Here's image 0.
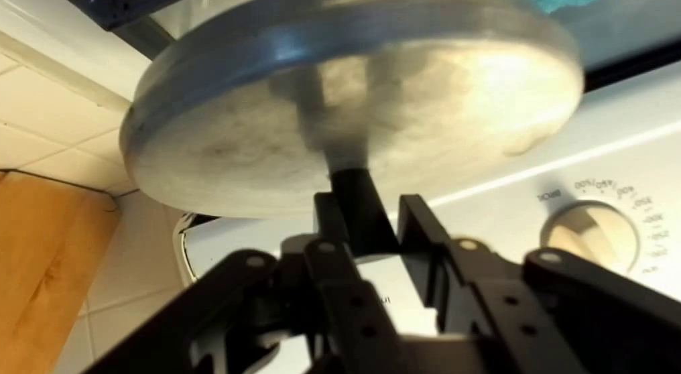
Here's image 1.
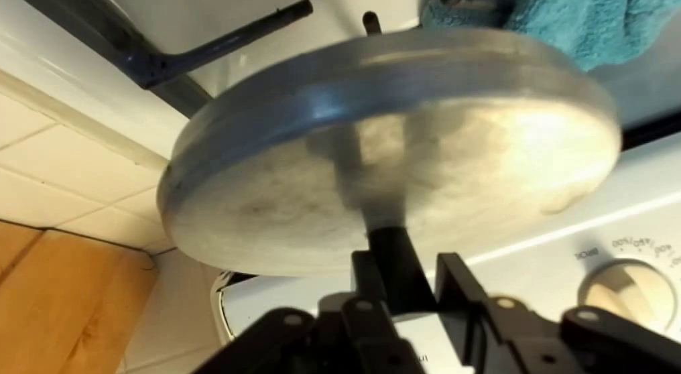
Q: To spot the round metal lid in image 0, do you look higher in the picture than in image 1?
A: yes
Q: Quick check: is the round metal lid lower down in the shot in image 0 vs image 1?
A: no
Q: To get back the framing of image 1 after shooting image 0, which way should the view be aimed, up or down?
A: up
